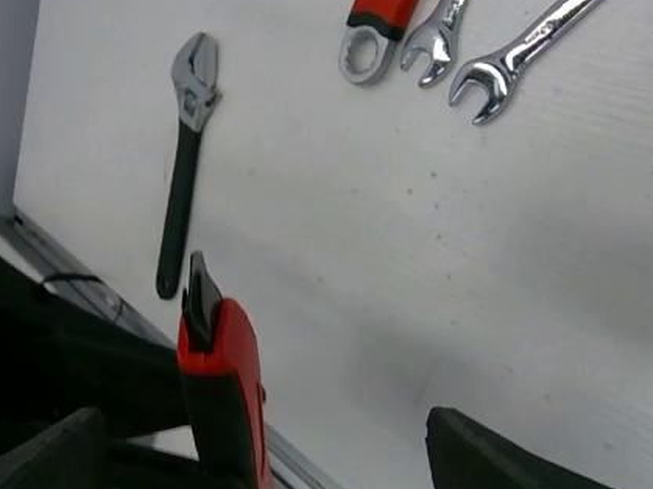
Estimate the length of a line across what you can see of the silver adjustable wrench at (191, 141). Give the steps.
Actual span ≈ 16.7 cm
Endpoints: (181, 273), (200, 34)
Span in pixels = sqrt((200 - 181)^2 + (273 - 34)^2) = 240 px
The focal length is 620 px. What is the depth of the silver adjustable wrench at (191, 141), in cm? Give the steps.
Distance = focal length * actual span / span in pixels = 620 * 16.7 / 240 = 43.1 cm
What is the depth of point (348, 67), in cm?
33.3
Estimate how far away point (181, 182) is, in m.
0.443
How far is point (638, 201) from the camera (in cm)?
24.6
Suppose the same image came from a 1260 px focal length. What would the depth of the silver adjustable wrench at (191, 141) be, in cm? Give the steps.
Distance = focal length * actual span / span in pixels = 1260 * 16.7 / 240 = 87.7 cm
